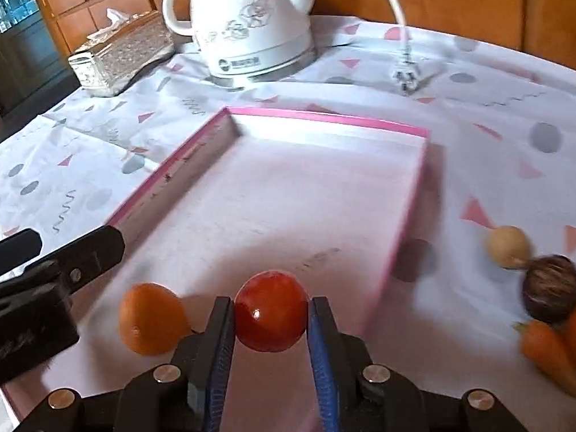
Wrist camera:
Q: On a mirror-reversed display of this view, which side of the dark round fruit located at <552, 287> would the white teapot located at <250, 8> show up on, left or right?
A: Right
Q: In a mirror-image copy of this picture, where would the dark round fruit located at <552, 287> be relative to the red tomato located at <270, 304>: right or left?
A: Left
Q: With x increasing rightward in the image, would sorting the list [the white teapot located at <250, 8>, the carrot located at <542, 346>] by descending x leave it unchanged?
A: No
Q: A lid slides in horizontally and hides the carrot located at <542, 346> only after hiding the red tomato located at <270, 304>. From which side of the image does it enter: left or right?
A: Left
